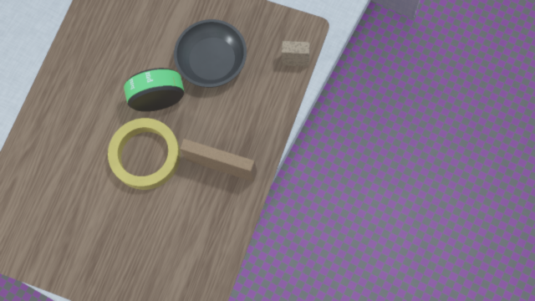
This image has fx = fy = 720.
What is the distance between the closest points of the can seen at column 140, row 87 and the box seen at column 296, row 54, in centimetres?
15.5 cm.
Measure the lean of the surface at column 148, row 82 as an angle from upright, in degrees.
88 degrees.
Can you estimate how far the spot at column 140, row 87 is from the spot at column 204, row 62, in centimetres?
13.0 cm.
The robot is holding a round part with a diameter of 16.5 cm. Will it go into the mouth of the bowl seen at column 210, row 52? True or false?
False.
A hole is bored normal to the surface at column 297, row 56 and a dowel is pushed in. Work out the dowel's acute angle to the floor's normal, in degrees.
88 degrees.
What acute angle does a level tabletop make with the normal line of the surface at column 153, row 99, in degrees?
0 degrees.
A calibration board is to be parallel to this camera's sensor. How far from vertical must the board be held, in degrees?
74 degrees.
